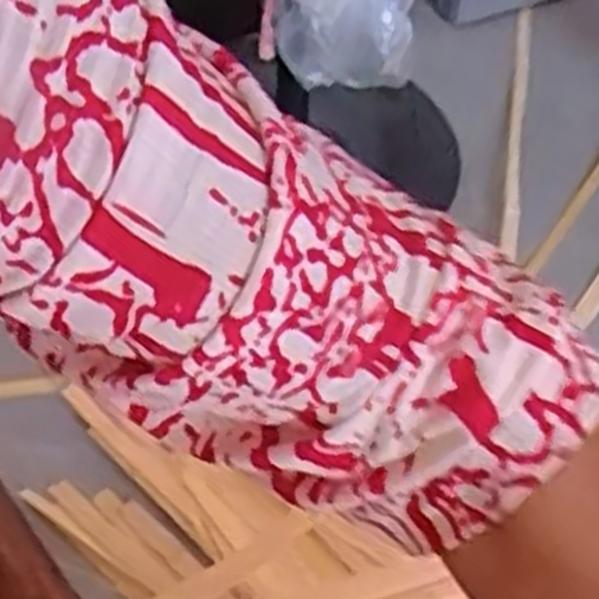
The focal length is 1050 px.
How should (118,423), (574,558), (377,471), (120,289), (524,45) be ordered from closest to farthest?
(120,289) < (574,558) < (377,471) < (118,423) < (524,45)

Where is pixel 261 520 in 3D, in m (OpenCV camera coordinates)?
(-0.031, 0.185, 0.874)

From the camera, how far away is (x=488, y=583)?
0.932 feet

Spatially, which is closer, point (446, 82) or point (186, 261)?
point (186, 261)

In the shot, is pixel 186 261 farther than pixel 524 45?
No

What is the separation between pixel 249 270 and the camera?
0.236 metres

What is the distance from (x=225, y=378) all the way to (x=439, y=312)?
58 millimetres

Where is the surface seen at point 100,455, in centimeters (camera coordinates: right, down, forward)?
(-17.5, 13.7, 91.6)

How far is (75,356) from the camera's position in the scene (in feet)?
0.916

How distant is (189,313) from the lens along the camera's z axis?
23.6cm

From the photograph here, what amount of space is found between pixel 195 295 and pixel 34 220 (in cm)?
3.9

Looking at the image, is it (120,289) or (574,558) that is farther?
(574,558)

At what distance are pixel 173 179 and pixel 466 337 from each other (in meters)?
0.089

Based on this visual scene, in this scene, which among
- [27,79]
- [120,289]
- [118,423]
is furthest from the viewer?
[118,423]

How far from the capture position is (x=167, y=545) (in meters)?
0.872

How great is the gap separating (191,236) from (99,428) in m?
0.728

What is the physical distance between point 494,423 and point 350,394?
0.037 metres

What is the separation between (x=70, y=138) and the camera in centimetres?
21.4

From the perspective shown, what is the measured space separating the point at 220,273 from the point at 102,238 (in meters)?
0.028

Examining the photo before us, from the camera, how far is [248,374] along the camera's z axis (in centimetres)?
25.3

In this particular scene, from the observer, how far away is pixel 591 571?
0.256m

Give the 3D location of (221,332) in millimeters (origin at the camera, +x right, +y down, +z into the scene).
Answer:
(-18, 8, 239)

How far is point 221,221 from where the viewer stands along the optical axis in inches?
9.15
